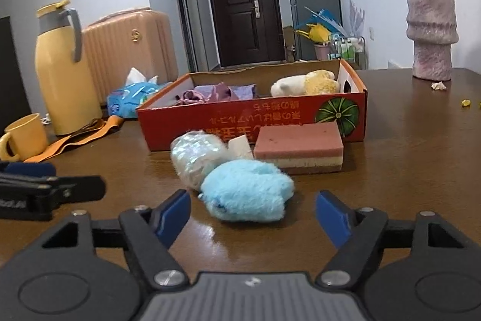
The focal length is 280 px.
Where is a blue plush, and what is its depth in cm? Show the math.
Location: (241, 189)
Opposite edges: (201, 189), (293, 191)
Size in pixels = sqrt((293 - 201)^2 + (191 - 189)^2) = 92 px
True size ≈ 8.6 cm
Distance from the camera = focal length * true size / size in pixels = 280 * 8.6 / 92 = 26.2 cm
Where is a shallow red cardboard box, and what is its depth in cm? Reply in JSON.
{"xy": [163, 120], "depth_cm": 39.2}
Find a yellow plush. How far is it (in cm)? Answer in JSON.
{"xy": [319, 81], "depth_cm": 46.3}
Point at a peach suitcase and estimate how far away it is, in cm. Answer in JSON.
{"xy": [135, 38], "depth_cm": 63.1}
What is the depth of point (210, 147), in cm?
30.1
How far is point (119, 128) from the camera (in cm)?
54.3
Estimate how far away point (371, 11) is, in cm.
170.9
